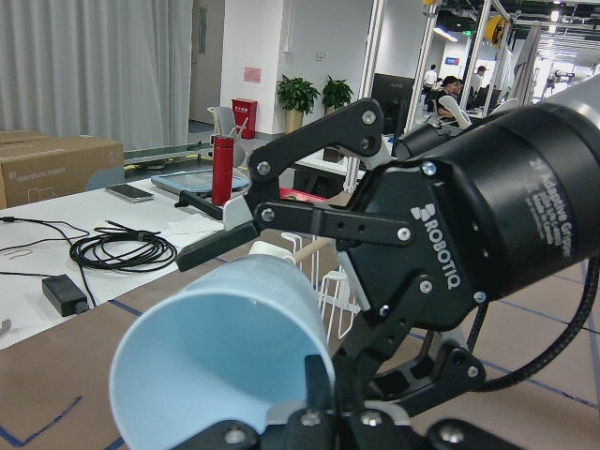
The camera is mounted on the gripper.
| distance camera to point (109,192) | 141 centimetres. |
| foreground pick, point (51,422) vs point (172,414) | Point (172,414). |
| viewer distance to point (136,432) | 15 centimetres. |
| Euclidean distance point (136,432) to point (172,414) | 2 centimetres. |
